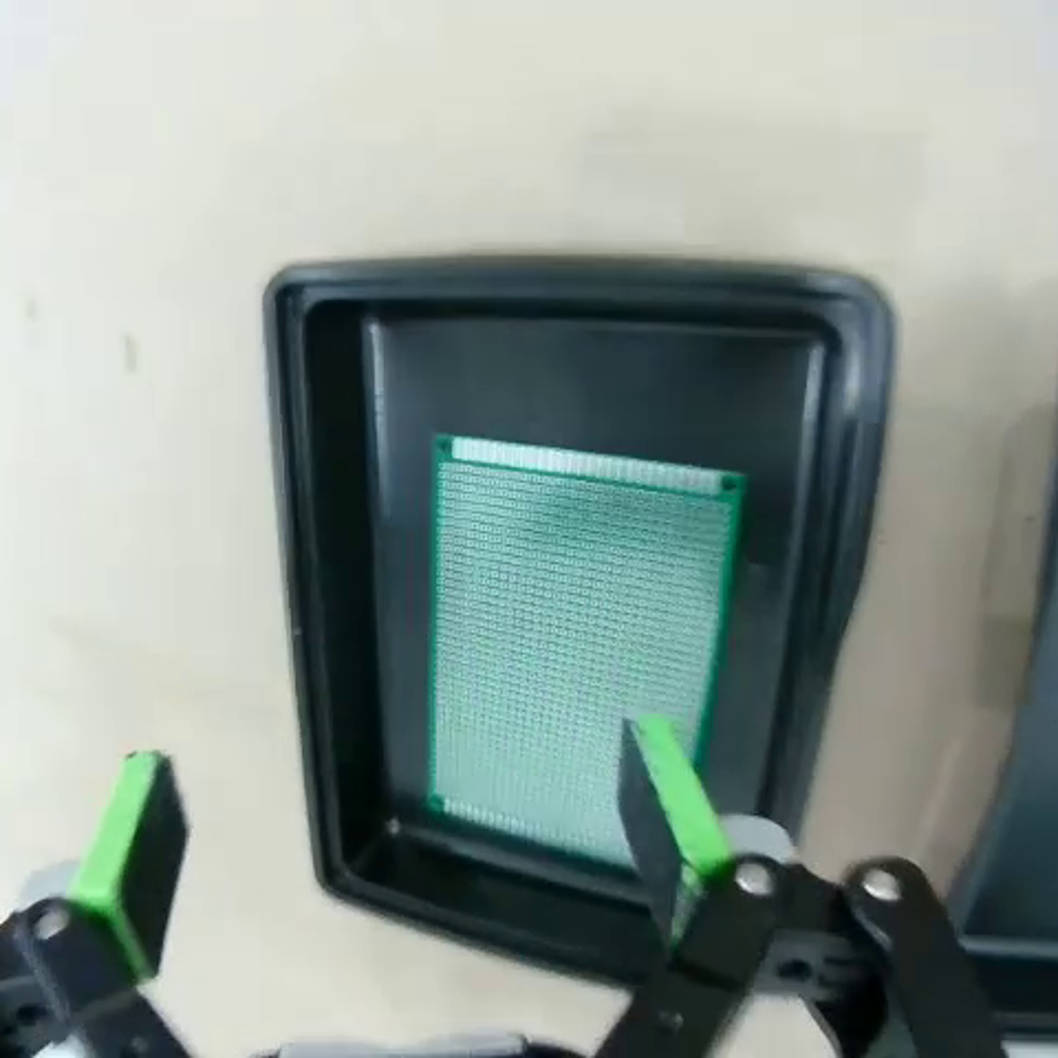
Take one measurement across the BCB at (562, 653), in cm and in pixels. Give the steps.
Actual size ≈ 7.9 cm
Opposite edges: (431, 636), (715, 673)
Size in the image = √((715 − 431)² + (673 − 636)²) = 286 px
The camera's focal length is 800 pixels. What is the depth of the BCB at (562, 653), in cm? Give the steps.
Distance from the camera = focal length × actual size / size in the image = 800 × 7.9 / 286 = 22.1 cm
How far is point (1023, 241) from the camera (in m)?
0.131
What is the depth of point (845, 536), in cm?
14.1
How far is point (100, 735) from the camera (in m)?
0.317
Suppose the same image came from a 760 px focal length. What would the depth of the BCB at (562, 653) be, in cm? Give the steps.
Distance from the camera = focal length × actual size / size in the image = 760 × 7.9 / 286 = 21.0 cm
